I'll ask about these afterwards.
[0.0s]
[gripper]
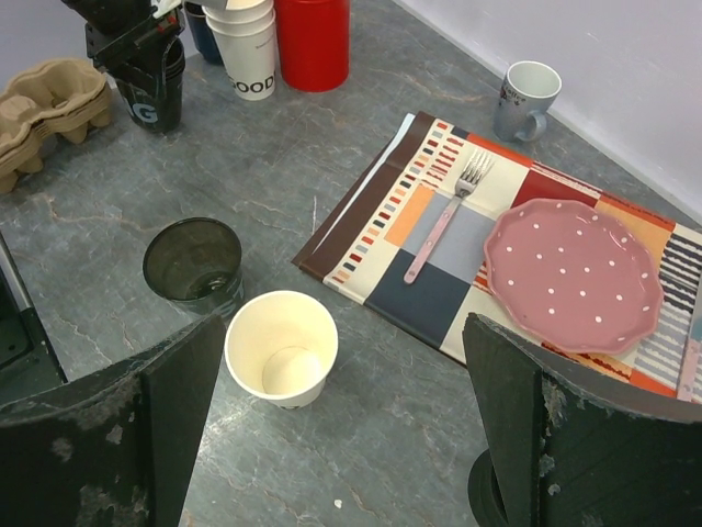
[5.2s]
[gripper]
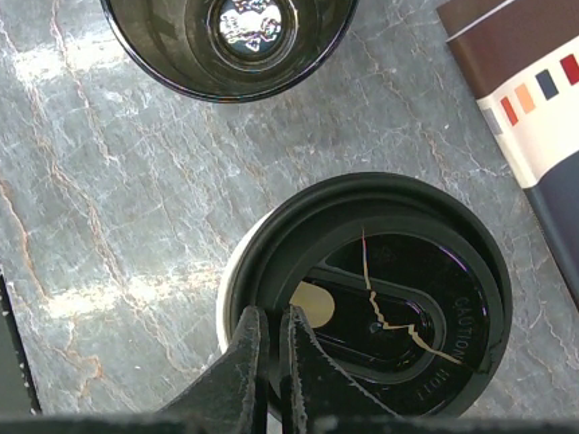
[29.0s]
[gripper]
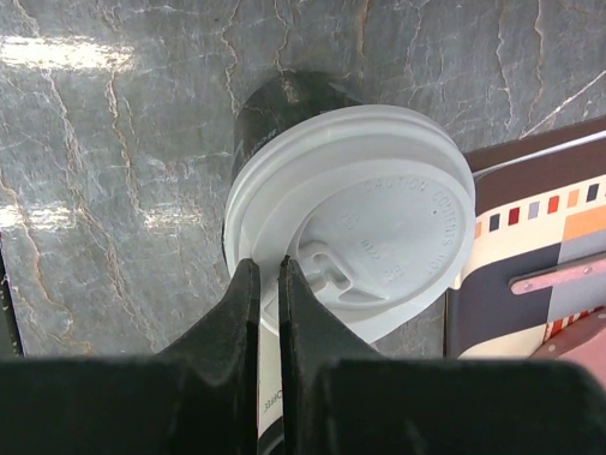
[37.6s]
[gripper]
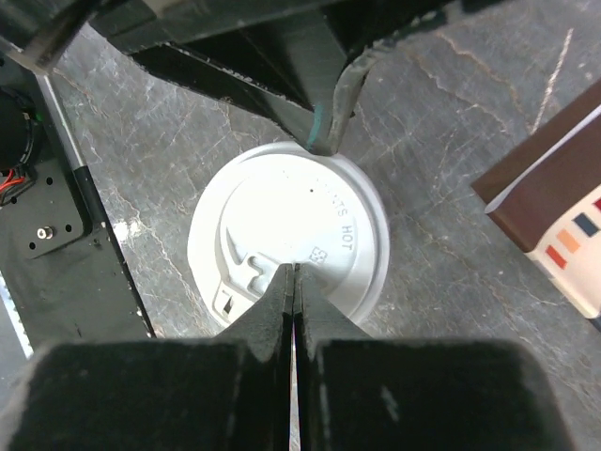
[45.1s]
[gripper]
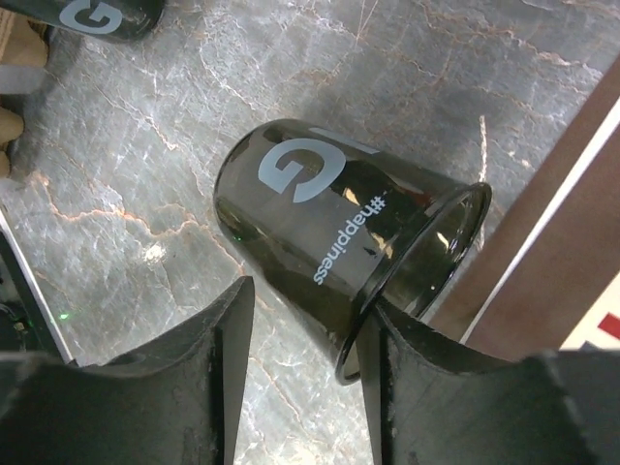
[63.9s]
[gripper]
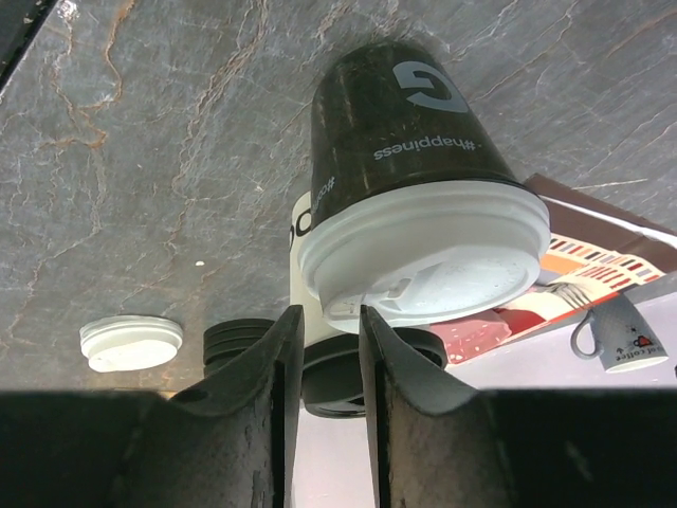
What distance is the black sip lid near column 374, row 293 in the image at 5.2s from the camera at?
I'd say 162 mm.
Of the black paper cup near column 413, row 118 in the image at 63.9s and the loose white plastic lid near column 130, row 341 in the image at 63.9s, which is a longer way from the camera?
The more distant is the loose white plastic lid.
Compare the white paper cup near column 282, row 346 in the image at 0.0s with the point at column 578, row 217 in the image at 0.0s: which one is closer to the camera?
Going with the white paper cup near column 282, row 346 in the image at 0.0s.
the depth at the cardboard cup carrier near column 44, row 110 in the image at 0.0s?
Around 524 mm.
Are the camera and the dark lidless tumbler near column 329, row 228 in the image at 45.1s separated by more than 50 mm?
yes
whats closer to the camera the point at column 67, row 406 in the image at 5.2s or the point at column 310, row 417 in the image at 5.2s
The nearer one is the point at column 310, row 417 in the image at 5.2s.
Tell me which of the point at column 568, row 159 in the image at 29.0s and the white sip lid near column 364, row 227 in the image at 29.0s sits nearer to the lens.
The white sip lid near column 364, row 227 in the image at 29.0s, I think.
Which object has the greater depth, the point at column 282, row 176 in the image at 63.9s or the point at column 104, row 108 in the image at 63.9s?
The point at column 282, row 176 in the image at 63.9s sits farther back.
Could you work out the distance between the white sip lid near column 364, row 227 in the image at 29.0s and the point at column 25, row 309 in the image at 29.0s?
Around 235 mm, point to point.
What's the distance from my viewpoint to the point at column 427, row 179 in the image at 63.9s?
The camera is 119 mm from the point at column 427, row 179 in the image at 63.9s.
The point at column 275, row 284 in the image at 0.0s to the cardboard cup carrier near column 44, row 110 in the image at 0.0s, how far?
roughly 366 mm
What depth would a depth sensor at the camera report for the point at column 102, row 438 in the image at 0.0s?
Roughly 76 mm from the viewpoint.
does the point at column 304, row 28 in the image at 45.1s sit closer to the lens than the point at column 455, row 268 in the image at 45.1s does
no
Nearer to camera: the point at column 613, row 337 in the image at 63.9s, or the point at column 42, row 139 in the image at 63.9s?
The point at column 42, row 139 in the image at 63.9s sits closer.
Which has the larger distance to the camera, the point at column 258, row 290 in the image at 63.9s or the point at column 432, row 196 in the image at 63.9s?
The point at column 258, row 290 in the image at 63.9s is more distant.
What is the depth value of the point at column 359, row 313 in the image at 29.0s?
173 mm or so.
